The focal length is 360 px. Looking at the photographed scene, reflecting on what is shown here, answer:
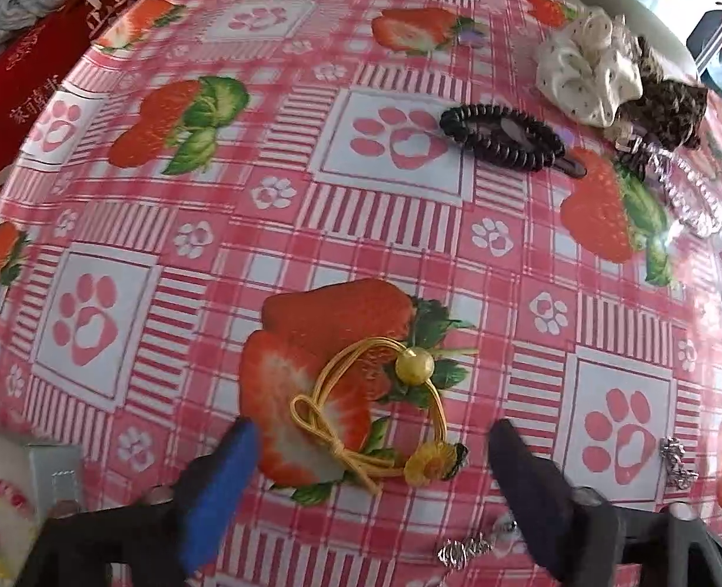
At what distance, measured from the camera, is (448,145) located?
166 millimetres

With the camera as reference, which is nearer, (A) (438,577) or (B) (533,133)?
(A) (438,577)

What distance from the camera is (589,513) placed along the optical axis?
5.6 centimetres

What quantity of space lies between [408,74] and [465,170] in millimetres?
78

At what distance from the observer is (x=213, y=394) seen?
5.00 inches

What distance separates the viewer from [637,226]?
6.19 inches

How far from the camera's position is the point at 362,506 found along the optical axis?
11.4 cm

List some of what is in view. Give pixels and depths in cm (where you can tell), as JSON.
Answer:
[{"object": "strawberry tablecloth", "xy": [262, 230], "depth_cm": 14.9}, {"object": "black coil hair tie", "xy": [503, 136]}]

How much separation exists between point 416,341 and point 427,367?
0.58 inches

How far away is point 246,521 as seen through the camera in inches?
4.38

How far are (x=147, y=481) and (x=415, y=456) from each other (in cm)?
10.8

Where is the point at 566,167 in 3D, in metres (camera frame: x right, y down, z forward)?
(0.110, -0.071, 0.166)

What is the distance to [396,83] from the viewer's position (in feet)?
0.600

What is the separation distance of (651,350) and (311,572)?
18.2 centimetres

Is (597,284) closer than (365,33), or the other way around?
(597,284)

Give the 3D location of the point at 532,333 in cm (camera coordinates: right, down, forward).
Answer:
(7.0, 1.5, 13.6)

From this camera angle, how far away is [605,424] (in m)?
0.123

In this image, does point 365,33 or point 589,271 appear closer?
point 589,271
